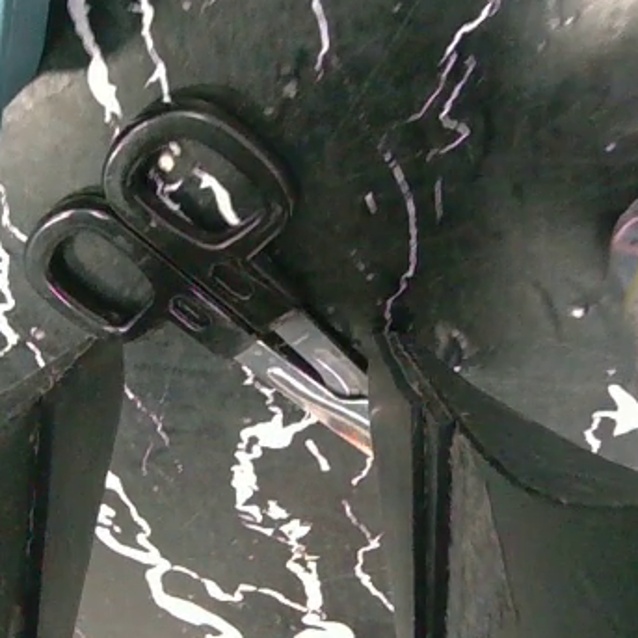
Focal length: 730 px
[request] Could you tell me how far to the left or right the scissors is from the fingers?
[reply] 0.6 cm to the left, approximately.
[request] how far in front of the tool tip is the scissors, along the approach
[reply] The scissors is 0.7 cm ahead.
